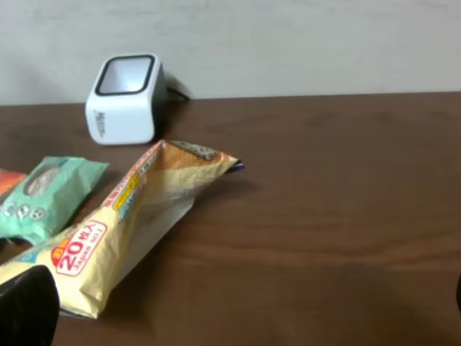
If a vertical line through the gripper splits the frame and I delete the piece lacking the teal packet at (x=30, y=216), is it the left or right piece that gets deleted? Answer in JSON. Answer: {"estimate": "right"}
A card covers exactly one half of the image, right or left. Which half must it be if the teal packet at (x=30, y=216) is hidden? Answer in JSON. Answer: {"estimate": "left"}
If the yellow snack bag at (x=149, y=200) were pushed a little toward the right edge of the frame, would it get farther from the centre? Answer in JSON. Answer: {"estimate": "no"}
